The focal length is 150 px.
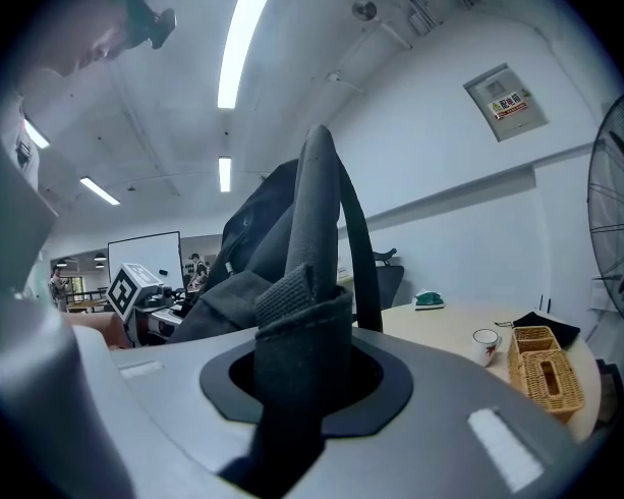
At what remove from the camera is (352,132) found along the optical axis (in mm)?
1627

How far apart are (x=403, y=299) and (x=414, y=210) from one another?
0.97 meters

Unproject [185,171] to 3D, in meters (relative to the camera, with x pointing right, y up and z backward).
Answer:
(-2.584, 1.593, -2.409)

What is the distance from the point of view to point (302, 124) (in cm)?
198.0

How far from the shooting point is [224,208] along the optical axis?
11.202 feet

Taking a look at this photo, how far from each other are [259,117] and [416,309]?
2.83 m

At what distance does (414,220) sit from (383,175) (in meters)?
0.55

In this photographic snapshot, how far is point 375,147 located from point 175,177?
149.47 inches

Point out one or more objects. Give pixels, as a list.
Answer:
- white cup [484,344]
- padded strap [308,297]

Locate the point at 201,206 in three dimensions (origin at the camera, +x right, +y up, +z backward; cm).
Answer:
(-270.3, 105.2, -318.9)

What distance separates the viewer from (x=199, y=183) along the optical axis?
9.370 feet

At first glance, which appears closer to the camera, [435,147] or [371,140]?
[435,147]

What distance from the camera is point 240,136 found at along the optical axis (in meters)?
2.03

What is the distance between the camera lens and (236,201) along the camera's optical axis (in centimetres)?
354.1

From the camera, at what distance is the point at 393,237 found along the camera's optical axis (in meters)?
1.57

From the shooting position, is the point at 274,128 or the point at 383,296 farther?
the point at 274,128

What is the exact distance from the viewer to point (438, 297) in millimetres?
656

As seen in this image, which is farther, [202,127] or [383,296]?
[202,127]
